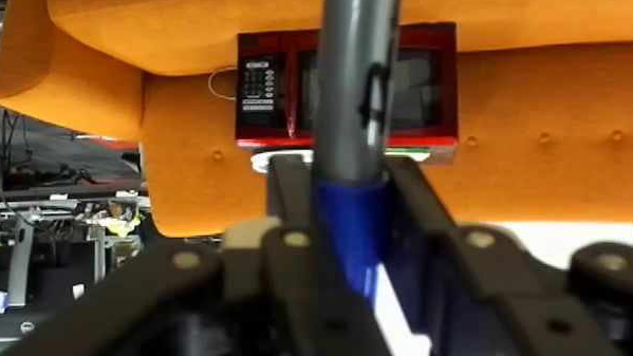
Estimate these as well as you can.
Q: distance camera the spot at pixel x=261, y=77
Give it in m. Leave out the unit.
A: 1.85
Q: How far back from the lens is the spot at pixel x=522, y=85 in m? Leave out the unit.
A: 2.13
Q: What's farther from the viewpoint: the spot at pixel x=84, y=0 or the spot at pixel x=222, y=164?
A: spot at pixel x=222, y=164
Q: Give me the depth of the spot at pixel x=205, y=58. Give it in m. Leave out the unit.
A: 2.05
Q: What is the depth value of the spot at pixel x=513, y=106 in m? Leave out the unit.
A: 2.15
Q: What is the distance between the camera and the spot at pixel x=556, y=77 in m? Leave out the unit.
A: 2.11
Q: Estimate the real-world distance between the spot at pixel x=556, y=77 and the spot at pixel x=205, y=58. Give it in m. Leave out the unit.
A: 0.92
